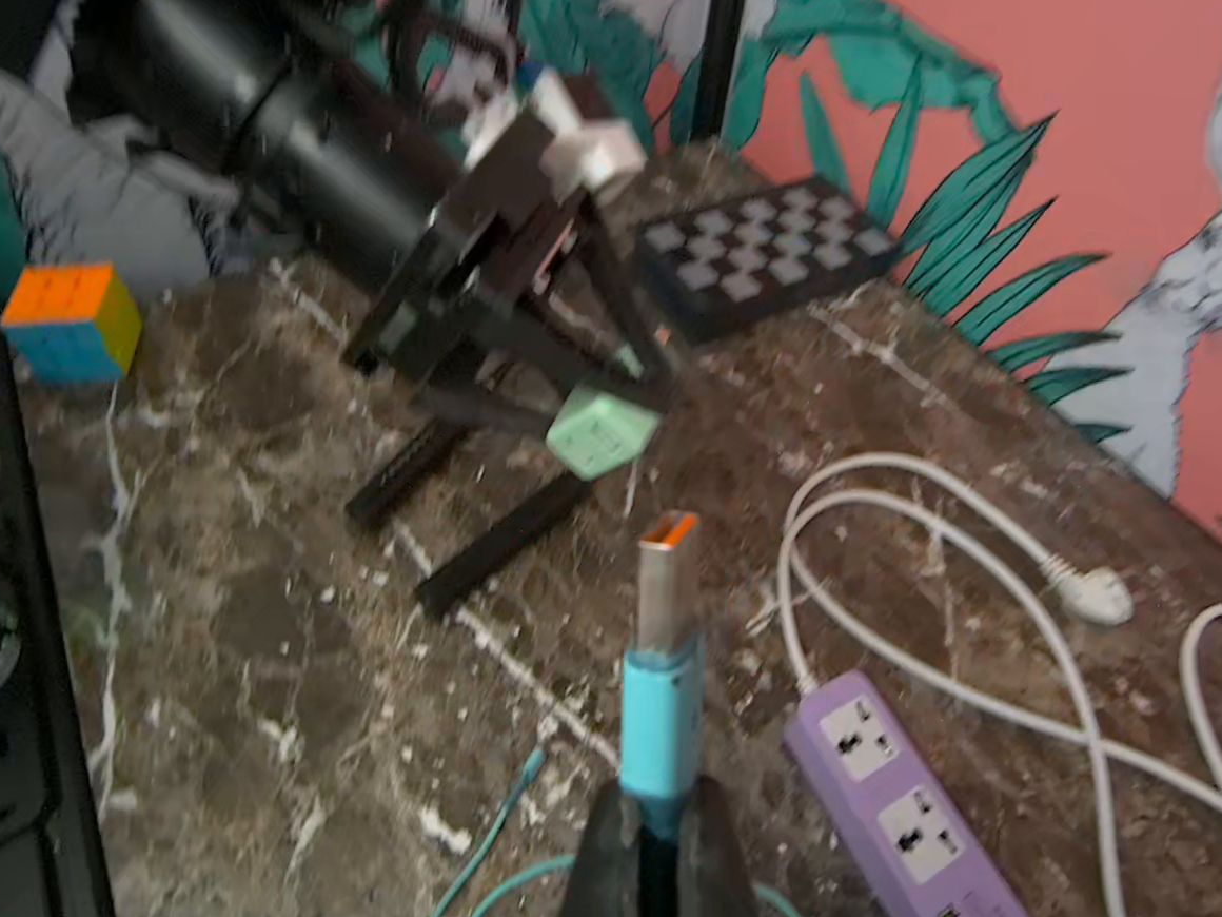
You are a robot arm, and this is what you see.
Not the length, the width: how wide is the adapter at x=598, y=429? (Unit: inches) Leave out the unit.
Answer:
1.3
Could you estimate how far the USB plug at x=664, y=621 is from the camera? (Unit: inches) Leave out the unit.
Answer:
3.3
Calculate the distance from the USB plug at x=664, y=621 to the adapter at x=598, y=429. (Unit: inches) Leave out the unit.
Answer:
6.9
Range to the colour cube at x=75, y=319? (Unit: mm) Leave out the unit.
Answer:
477
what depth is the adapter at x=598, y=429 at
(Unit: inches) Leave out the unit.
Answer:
10.1
